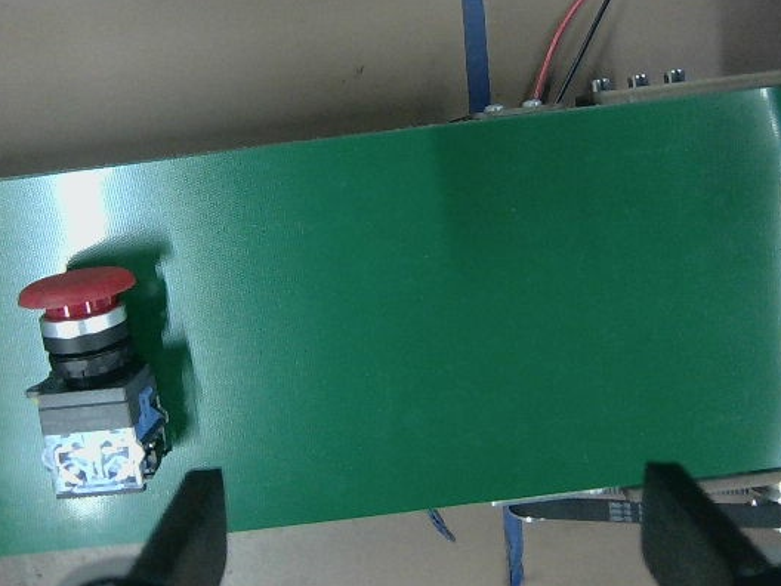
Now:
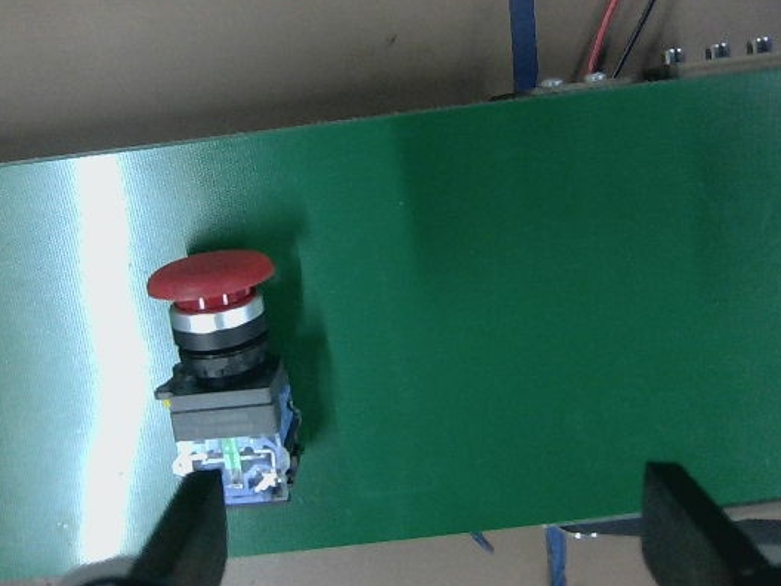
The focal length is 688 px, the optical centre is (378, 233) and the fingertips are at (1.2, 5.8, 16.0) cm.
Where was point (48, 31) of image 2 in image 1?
[50, 61]
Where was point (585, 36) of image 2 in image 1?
[532, 66]
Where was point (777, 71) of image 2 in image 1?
[685, 99]
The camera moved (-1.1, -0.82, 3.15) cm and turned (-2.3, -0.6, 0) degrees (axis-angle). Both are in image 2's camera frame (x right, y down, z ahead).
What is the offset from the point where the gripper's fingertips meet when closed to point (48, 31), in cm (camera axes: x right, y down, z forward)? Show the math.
In image 1: (50, 61)
Lens distortion: small
Corrected for the turn = (50, 61) rotated by (2.3, 0.6, 0) degrees = (55, 32)
Disparity in x = 55 - 48 = 7 px, too small to triangulate
Depth by eye ~ 29.0 cm
Right of the camera = (x - centre x) * depth / focal length = (48 - 378) * 29.0 / 688 = -13.9 cm
Down from the camera = (y - centre y) * depth / focal length = (31 - 233) * 29.0 / 688 = -8.5 cm
Offset = (right, down, depth) - fingertips = (-13.9, -8.5, 29.0) - (1.2, 5.8, 16.0) = (-15.1, -14.3, 13.0) cm
Between the fingers? no
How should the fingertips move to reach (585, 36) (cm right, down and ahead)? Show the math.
In image 1: (532, 66)
Lens distortion: small
Corrected for the turn = (532, 66) rotated by (2.3, 0.6, 0) degrees = (541, 36)
Disparity in x = 541 - 585 = -44 px
Pixels from centre = 541 - 378 = 163 px
Depth = (focal length * move right - pixels from centre * move ahead) / disparity = (688 * (-1.1) - 163 * 3.15) / (-44) = (-756.8 - 513.45) / (-44) = -1270.25 / (-44) = 28.9 cm
Right of the camera = (x - centre x) * depth / focal length = (585 - 378) * 28.9 / 688 = 8.7 cm
Down from the camera = (y - centre y) * depth / focal length = (36 - 233) * 28.9 / 688 = -8.3 cm
Offset = (right, down, depth) - fingertips = (8.7, -8.3, 28.9) - (1.2, 5.8, 16.0) = (7.5, -14.1, 12.9) cm
Between the fingers? no
